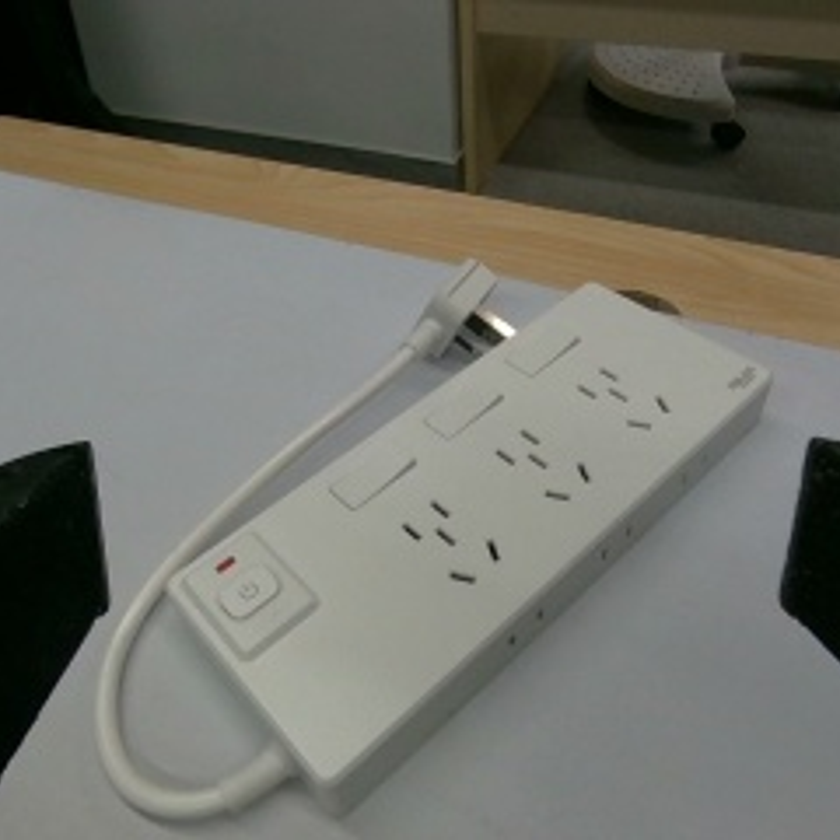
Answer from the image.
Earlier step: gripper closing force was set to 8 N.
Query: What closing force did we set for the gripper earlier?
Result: The gripper closing force was set to 8 N.
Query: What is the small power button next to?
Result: It's next to a small red indicator on the same end of the white outlet block.
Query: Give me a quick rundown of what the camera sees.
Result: A white multi-outlet extension block with its cord and plug lies on a pale work surface with a wood-look edge. Two black gripper fingers show at the left and right sides of the frame. Behind the table there's a grey panel, some wooden furniture and a light-coloured base with a dark caster on the floor.
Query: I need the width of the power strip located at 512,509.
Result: 0.087 metres
